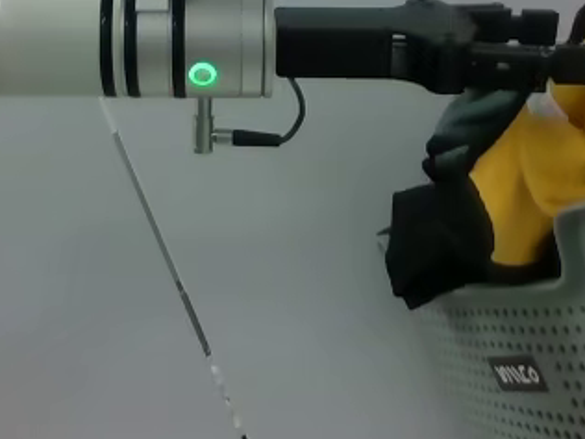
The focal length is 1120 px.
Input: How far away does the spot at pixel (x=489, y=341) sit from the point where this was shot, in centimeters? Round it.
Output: 65 centimetres
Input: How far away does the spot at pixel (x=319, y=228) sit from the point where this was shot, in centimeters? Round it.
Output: 81 centimetres
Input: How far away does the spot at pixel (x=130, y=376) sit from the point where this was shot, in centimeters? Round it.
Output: 79 centimetres
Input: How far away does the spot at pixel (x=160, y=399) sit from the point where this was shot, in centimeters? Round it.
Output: 80 centimetres
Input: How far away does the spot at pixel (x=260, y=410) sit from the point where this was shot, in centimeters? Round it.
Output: 81 centimetres
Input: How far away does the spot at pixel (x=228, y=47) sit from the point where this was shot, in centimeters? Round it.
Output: 50 centimetres
